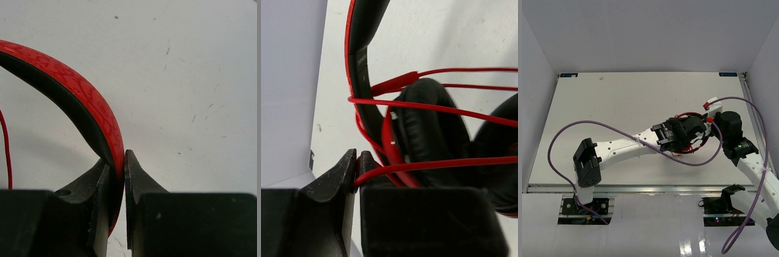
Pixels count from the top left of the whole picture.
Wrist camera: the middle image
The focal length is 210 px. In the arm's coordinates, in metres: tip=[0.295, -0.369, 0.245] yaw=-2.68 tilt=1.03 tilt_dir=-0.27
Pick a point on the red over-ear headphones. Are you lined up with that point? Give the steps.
Red over-ear headphones: at (429, 134)
Where the gripper would land if lowered straight down: (494, 114)
Error right in the picture ≈ 0.038 m (as if seen from straight overhead; perspective puts the point's pixel left of the landing spot)
Error up in the picture ≈ 0.019 m (as if seen from straight overhead; perspective puts the point's pixel below the landing spot)
Picture right, in the arm's axes = (cos(yaw), sin(yaw)) = (cos(-2.68), sin(-2.68)) = (-0.895, -0.445)
Picture up, in the arm's axes = (-sin(yaw), cos(yaw)) = (0.445, -0.895)
Move = error right · picture right + error up · picture up = 0.038 · (-0.895, -0.445) + 0.019 · (0.445, -0.895) = (-0.026, -0.034) m
Target = tip + move = (0.295, -0.369) + (-0.026, -0.034) = (0.269, -0.403) m
Distance to move = √((-0.026)² + (-0.034)²) = 0.043 m
Lined up (within 0.02 m)? 0.043 ≥ 0.02, so no
